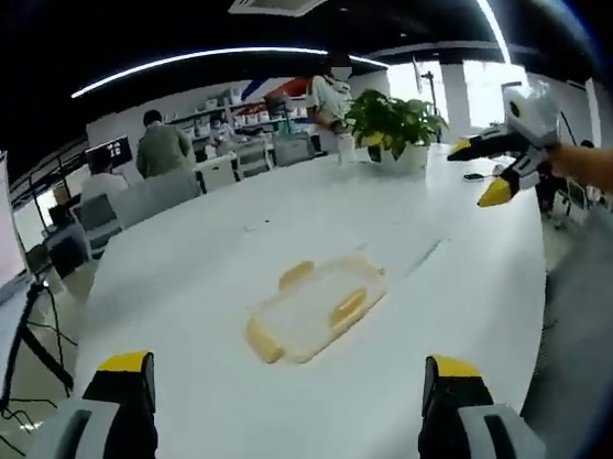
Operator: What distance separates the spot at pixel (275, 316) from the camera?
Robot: Estimated at 28.2 centimetres.
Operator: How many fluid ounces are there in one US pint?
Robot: 16 fluid ounces
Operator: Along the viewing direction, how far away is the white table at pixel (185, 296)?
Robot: It's 34.3 centimetres away.
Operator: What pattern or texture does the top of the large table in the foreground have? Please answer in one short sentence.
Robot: The tabletop is plain and smooth, with a few small dark marks.
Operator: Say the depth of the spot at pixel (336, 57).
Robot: 157.1 centimetres from the camera.
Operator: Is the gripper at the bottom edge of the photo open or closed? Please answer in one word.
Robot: Open
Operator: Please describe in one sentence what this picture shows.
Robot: The picture shows a wide-angle view of an office in which a shallow, pale tray-like object with yellowish pieces along its edges rests on a large white table, with a leafy plant, another yellow-tipped gripper and people beyond it.
